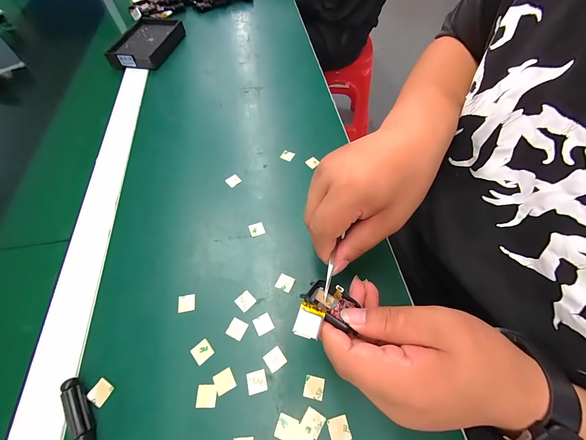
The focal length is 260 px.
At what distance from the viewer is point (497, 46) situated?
8.16 inches

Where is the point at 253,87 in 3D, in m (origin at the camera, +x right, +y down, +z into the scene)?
(-0.064, -0.219, 0.431)

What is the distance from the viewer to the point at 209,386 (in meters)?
0.21

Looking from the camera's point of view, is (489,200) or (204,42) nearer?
(489,200)

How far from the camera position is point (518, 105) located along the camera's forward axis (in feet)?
0.65

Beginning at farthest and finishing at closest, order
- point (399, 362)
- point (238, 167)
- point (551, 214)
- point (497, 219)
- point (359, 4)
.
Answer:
1. point (359, 4)
2. point (238, 167)
3. point (497, 219)
4. point (551, 214)
5. point (399, 362)

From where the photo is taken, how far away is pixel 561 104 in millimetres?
173

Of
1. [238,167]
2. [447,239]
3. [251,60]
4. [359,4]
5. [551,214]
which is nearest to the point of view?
[551,214]

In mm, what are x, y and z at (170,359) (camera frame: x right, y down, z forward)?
(-106, 121, 226)

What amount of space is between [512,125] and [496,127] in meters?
0.01

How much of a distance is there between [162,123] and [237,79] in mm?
151

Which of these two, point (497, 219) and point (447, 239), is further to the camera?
point (447, 239)

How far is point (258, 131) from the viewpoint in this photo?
1.231 feet

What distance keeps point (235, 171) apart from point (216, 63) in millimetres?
268

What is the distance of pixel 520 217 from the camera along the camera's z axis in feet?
0.71

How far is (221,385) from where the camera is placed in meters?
0.21

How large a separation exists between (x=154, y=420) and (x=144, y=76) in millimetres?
514

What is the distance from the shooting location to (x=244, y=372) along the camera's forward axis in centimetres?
21.9

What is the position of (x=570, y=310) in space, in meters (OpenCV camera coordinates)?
(0.199, 0.065, 0.188)

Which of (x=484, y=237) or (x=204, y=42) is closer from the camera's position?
(x=484, y=237)

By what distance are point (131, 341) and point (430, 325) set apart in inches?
9.64

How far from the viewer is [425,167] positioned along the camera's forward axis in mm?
196

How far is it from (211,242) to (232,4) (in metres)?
0.60
